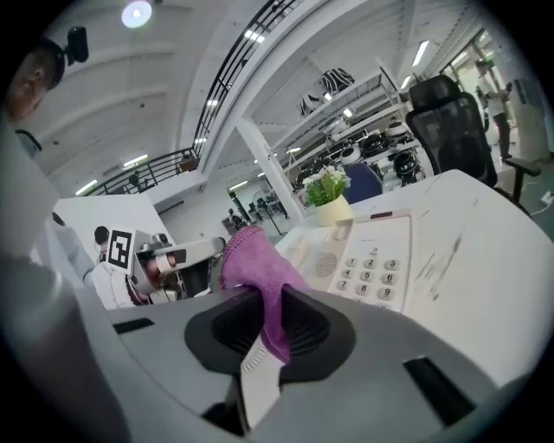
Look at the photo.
### So how far away from us is the spot at column 241, row 236 in this picture?
A) 0.03 metres
B) 0.11 metres
C) 0.06 metres
D) 0.19 metres
B

### Which object has the greater depth, the spot at column 302, row 215 or the spot at column 242, row 146?
A) the spot at column 302, row 215
B) the spot at column 242, row 146
B

### Which lies at the greater depth: the spot at column 372, row 131 or the spot at column 212, row 140?
A) the spot at column 212, row 140
B) the spot at column 372, row 131
B

### If you stretched a string from the spot at column 241, row 236 straight to the spot at column 187, row 214, how long would it be?
A) 1.88 metres
B) 3.10 metres
C) 8.46 metres
D) 5.12 metres
D

### How far is the spot at column 372, row 131 away from the spot at column 212, row 140?
A) 8.23 metres
B) 16.86 metres
C) 11.78 metres
D) 5.75 metres
D

### camera to the spot at column 177, row 128 distance pls
A) 3.45 metres
B) 6.36 metres
A

### The spot at column 187, row 214 — depth?
A) 1.07 metres
B) 4.16 metres
C) 0.54 metres
D) 2.11 metres
B

### How far are the spot at column 302, row 215 and the spot at column 242, row 146 from each other?
A) 5.96 metres
B) 2.71 metres
B

